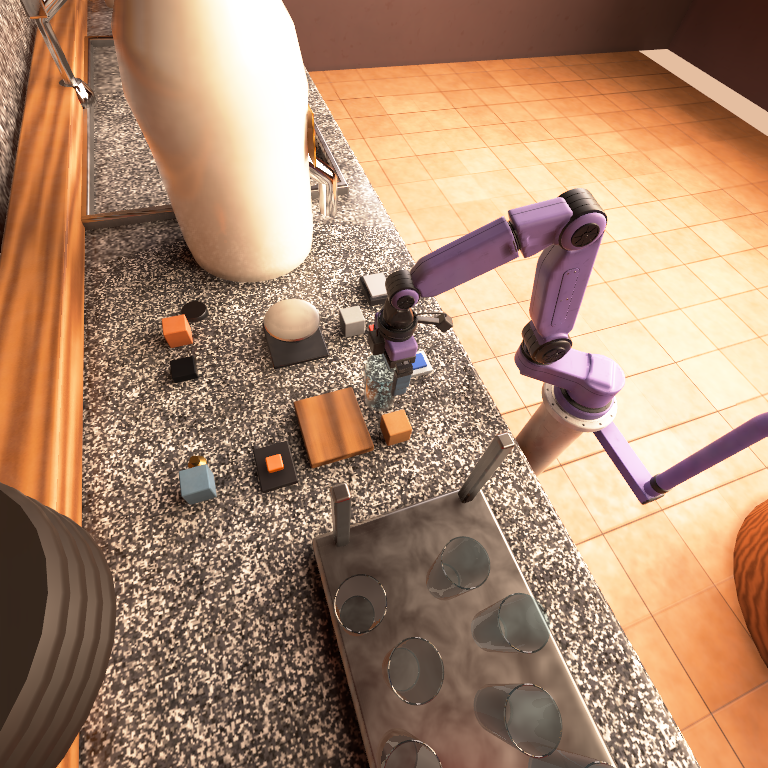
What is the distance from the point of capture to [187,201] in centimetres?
93.0

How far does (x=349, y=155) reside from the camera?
1476 millimetres

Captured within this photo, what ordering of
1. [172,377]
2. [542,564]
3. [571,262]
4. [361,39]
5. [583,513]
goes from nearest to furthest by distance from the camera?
1. [571,262]
2. [542,564]
3. [172,377]
4. [583,513]
5. [361,39]

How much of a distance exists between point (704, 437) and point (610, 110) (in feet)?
11.245

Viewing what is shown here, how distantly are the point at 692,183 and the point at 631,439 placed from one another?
2603 mm

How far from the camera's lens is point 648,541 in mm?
1795

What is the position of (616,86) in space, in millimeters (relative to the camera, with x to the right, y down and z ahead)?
(2330, -2981, 4298)

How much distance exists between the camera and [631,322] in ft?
8.178

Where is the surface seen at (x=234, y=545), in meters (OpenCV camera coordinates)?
(-0.264, 0.286, 0.759)

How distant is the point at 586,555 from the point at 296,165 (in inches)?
68.83

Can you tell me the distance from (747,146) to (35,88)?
5117mm

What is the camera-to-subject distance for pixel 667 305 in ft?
8.517

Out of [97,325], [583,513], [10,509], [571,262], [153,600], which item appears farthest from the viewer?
[583,513]

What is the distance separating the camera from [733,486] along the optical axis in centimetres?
196.5

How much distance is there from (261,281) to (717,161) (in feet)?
14.177

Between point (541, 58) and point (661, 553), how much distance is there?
16.448 feet

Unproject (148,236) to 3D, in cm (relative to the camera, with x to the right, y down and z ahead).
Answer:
(-64.6, -40.4, 117.6)

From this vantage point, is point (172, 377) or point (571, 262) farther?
point (172, 377)

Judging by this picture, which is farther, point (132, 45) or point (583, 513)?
point (583, 513)

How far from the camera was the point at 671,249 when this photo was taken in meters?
2.903

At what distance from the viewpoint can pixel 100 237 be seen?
1159 mm

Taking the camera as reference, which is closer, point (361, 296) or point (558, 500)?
point (361, 296)

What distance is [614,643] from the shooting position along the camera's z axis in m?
0.721
